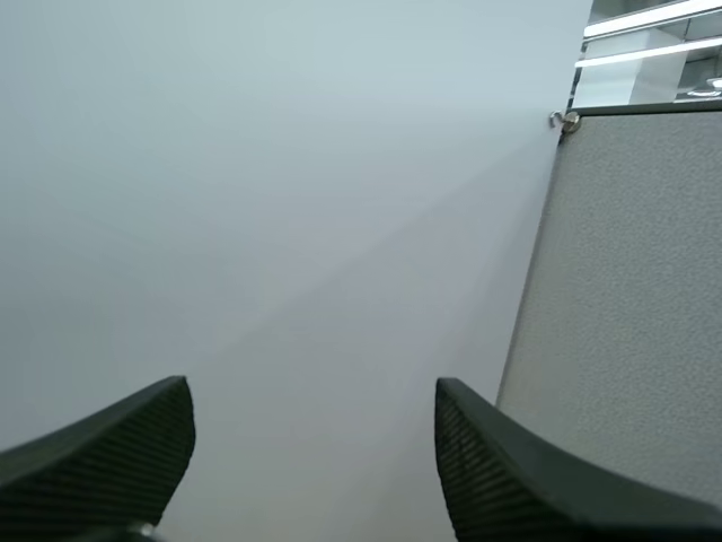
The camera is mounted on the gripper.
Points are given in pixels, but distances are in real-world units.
Pixel 667,72 lies at a distance from pixel 276,246 of about 4.58m.
Seen from the camera, pixel 433,491 lies at a depth of 0.55m.
Measured from the camera, the farther of pixel 328,446 and pixel 387,37 is pixel 328,446.
Seen from the camera, pixel 241,323 lies at a depth of 0.40m.
Pixel 700,402 is at a depth of 0.36m.
